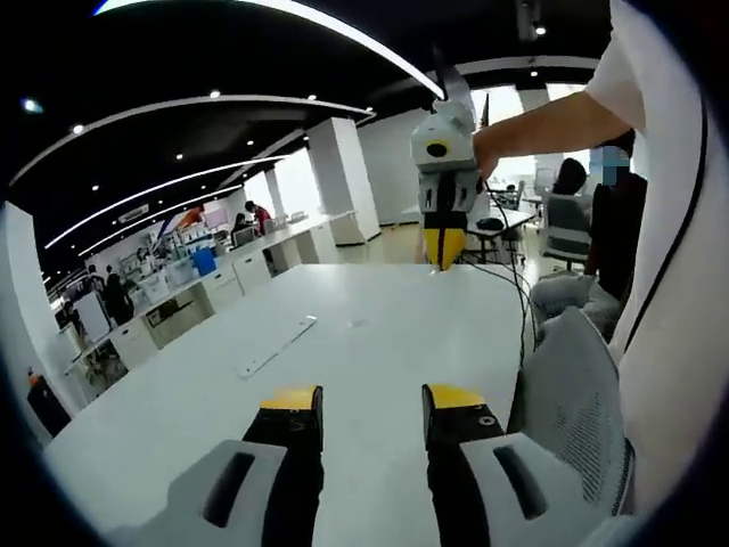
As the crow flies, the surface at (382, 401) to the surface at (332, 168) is 450 cm.
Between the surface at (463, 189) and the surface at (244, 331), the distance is 81 cm.
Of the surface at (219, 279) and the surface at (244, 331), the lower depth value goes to the surface at (244, 331).
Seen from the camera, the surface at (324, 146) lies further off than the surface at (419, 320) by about 352 cm.
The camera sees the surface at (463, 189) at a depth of 26 cm.
